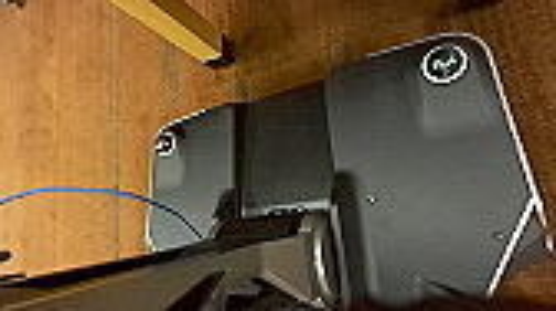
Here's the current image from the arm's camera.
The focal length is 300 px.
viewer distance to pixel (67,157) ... 1350 mm
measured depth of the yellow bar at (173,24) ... 731 mm
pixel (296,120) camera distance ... 540 mm
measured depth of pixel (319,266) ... 346 mm
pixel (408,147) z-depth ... 408 mm
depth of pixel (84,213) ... 1238 mm
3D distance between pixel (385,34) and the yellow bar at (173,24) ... 519 mm
